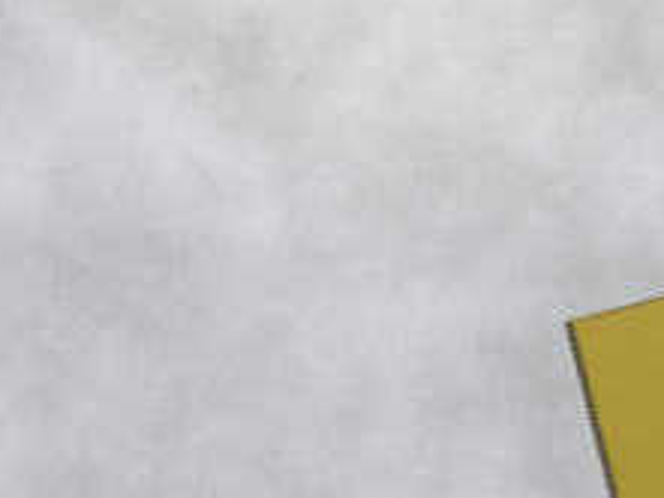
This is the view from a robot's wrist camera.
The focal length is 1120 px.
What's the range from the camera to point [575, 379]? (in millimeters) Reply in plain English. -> Maybe 437 millimetres.
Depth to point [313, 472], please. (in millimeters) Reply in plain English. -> Its depth is about 449 millimetres.
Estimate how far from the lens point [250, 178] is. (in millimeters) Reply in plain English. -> It's about 457 millimetres away.
